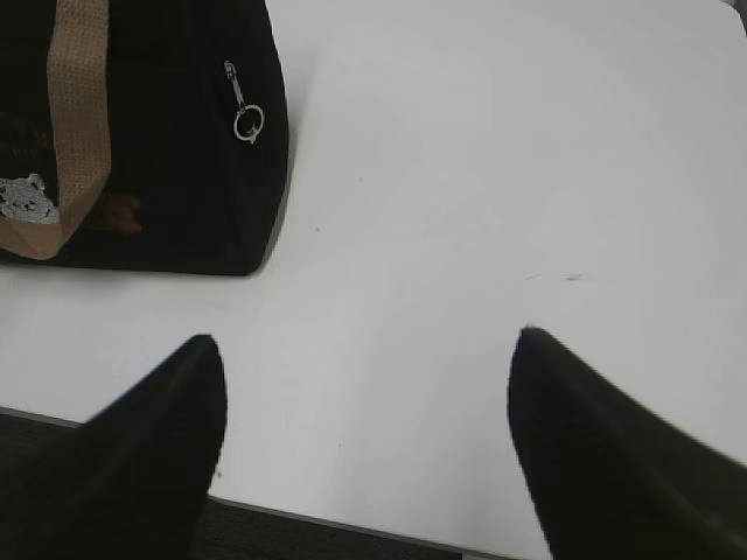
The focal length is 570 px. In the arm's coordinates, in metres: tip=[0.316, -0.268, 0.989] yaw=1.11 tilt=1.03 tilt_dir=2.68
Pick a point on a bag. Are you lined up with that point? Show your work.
Bag: at (144, 110)
Where the gripper would land if lowered straight down: (361, 552)
Error right in the image ≈ -0.114 m
Error up in the image ≈ 0.188 m
Image right, in the arm's axes = (cos(yaw), sin(yaw)) = (cos(1.11), sin(1.11)) = (0.445, 0.896)
Image up, in the arm's axes = (-sin(yaw), cos(yaw)) = (-0.896, 0.445)
Move = error right × image right + error up × image up = -0.114 × (0.445, 0.896) + 0.188 × (-0.896, 0.445) = (-0.219, -0.018) m
New position = tip + move = (0.316, -0.268) + (-0.219, -0.018) = (0.097, -0.286) m
Distance to move = √((-0.219)² + (-0.018)²) = 0.220 m
Lined up (within 0.02 m)? 0.220 ≥ 0.02, so no
